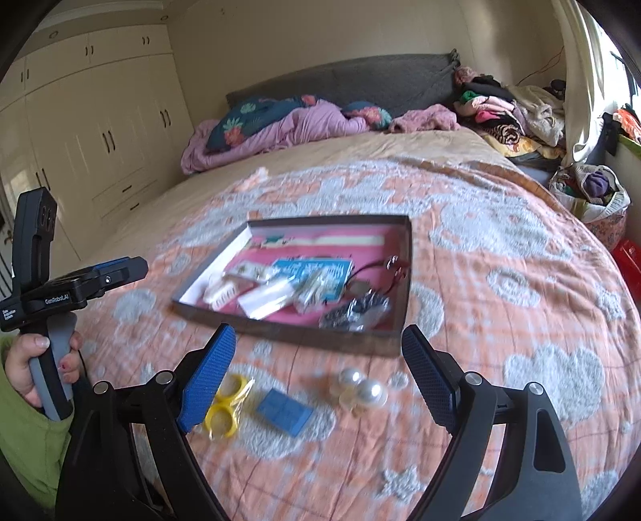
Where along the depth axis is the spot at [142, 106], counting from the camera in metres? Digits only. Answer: 1.67
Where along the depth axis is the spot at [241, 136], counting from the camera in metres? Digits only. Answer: 1.39
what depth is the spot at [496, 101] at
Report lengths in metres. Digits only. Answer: 0.95
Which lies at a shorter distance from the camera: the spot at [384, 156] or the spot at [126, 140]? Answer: spot at [384, 156]
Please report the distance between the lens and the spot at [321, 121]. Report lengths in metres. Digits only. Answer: 1.34
